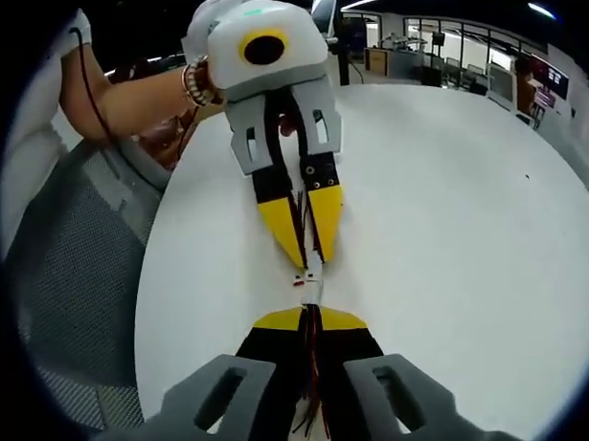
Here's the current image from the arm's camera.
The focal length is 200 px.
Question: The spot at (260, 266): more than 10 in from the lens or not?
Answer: no

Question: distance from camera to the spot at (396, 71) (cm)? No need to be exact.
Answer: The depth is 317 cm.

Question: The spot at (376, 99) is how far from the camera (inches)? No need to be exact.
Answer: Roughly 15 in from the viewpoint.

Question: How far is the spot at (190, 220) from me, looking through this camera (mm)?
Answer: Close to 219 mm.

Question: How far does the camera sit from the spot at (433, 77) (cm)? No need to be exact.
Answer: It's 277 cm away.

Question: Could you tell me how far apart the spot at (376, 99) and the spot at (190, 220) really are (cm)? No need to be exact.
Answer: Around 47 cm, point to point.

